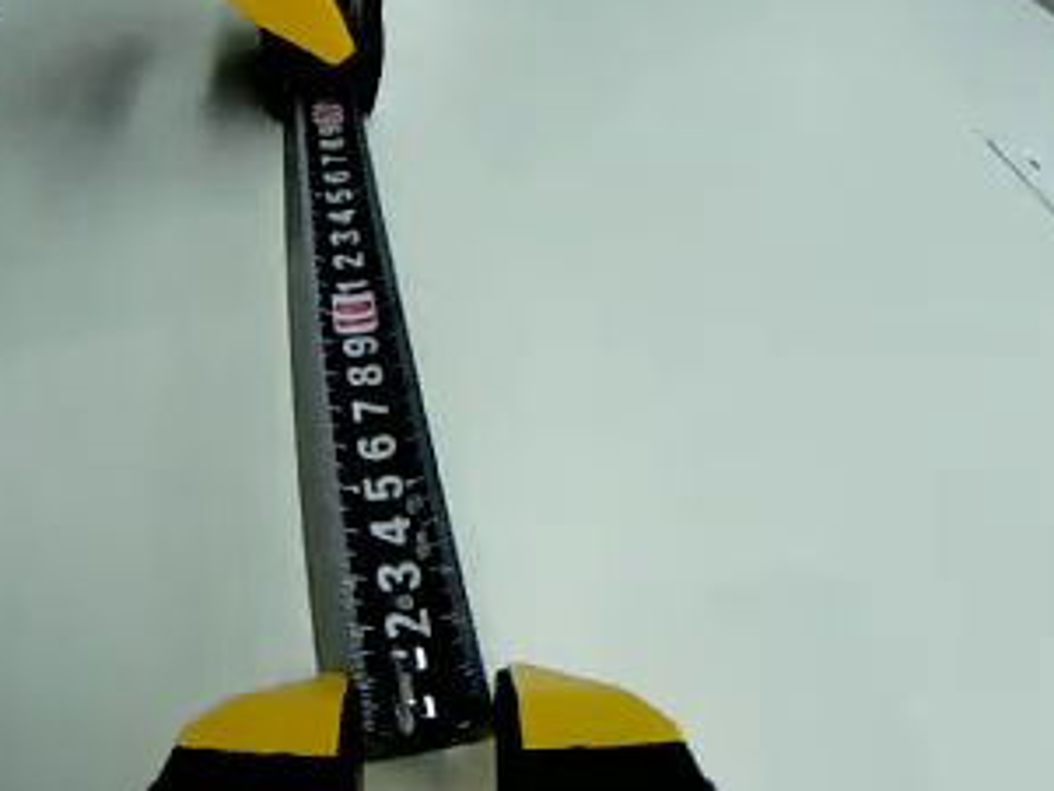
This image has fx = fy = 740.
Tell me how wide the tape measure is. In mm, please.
28 mm
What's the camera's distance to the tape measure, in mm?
123 mm
